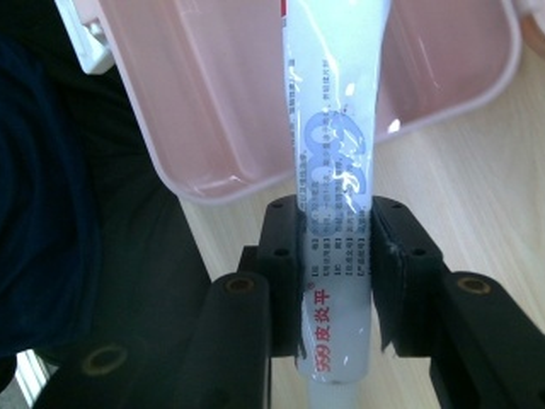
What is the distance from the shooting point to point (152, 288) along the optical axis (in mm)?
369

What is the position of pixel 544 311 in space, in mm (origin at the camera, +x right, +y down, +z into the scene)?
(208, 82, 267)

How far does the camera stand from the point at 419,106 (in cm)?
26.9

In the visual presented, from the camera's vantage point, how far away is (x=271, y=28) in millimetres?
282

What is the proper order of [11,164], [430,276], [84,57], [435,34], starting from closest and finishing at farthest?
[430,276], [84,57], [435,34], [11,164]

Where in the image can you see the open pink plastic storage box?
[198, 111]

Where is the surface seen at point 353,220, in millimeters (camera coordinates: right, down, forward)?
(21, 4, 93)

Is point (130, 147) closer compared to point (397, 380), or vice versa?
point (397, 380)

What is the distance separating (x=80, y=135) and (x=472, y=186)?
1.163ft

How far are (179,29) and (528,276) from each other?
324 mm

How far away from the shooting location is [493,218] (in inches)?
10.54

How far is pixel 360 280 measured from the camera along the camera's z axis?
0.096 meters

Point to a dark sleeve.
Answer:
(9, 190)

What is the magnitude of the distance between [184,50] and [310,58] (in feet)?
0.735

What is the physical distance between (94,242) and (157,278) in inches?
2.62

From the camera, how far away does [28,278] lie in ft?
1.142

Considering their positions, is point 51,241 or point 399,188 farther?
point 51,241

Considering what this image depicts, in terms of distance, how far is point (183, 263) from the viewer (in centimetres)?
36.5

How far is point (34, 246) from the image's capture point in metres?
0.342
